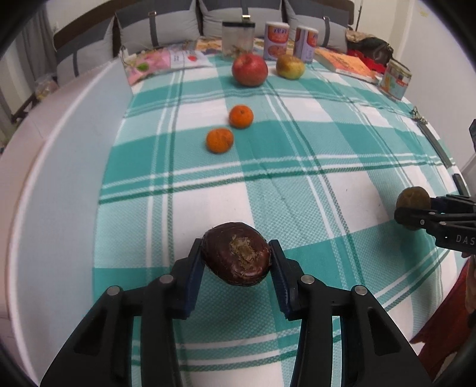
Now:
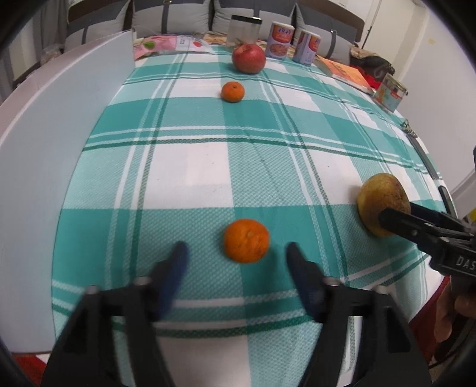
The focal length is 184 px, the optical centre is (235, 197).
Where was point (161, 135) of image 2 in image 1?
[176, 180]
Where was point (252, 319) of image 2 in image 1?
[284, 348]
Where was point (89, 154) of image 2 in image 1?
[106, 209]
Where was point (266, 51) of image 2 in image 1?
[265, 54]
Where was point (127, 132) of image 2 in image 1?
[140, 181]
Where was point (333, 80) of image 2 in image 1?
[337, 75]
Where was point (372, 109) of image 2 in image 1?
[380, 102]
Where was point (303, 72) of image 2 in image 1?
[307, 73]
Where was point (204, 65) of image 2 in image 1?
[205, 83]
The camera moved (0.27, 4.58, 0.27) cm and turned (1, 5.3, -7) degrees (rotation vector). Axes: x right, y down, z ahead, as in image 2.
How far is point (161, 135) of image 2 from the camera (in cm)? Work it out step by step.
Same point in image 1: (176, 180)
Lens distortion: too large to triangulate
Depth by eye ≈ 18.3 cm
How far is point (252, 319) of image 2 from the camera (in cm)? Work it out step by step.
Same point in image 1: (284, 348)
Lens distortion: too large to triangulate
Depth by eye ≈ 10.7 cm
